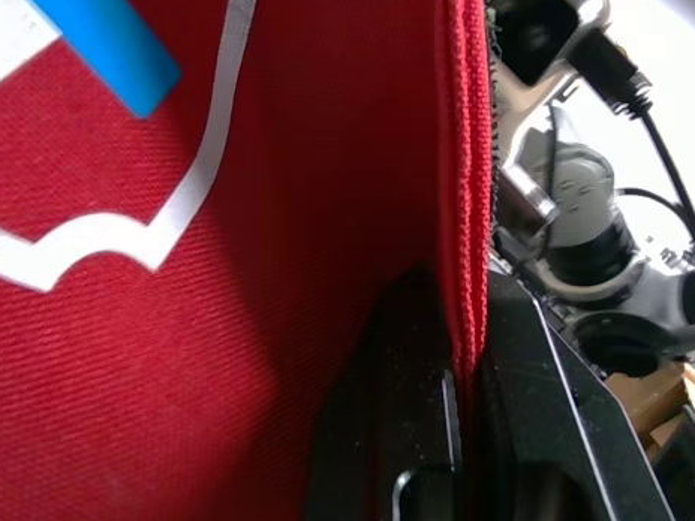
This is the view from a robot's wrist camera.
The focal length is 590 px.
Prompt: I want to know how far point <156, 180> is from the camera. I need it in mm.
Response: 83 mm.

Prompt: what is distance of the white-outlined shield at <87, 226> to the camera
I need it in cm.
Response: 7.7 cm.

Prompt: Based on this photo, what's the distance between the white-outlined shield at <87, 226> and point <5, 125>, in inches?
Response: 0.6 in.

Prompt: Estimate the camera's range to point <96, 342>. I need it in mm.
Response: 78 mm.

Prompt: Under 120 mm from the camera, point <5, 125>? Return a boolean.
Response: True

